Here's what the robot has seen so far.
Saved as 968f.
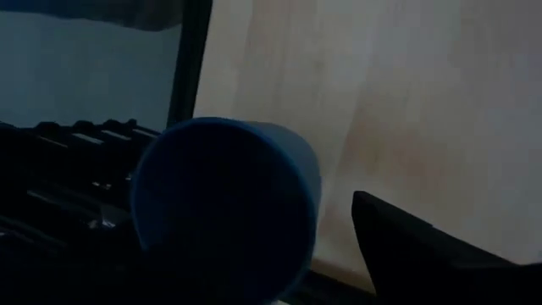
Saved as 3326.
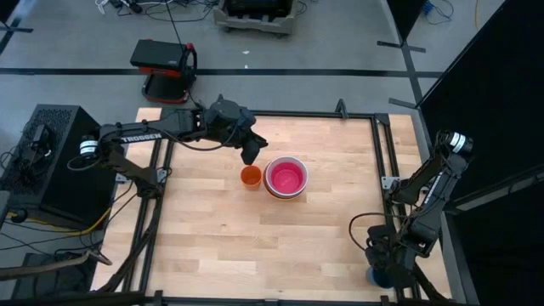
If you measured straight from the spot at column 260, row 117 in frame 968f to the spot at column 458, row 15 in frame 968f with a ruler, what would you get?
13.8 cm.
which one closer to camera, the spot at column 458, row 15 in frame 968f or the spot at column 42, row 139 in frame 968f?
The spot at column 458, row 15 in frame 968f.
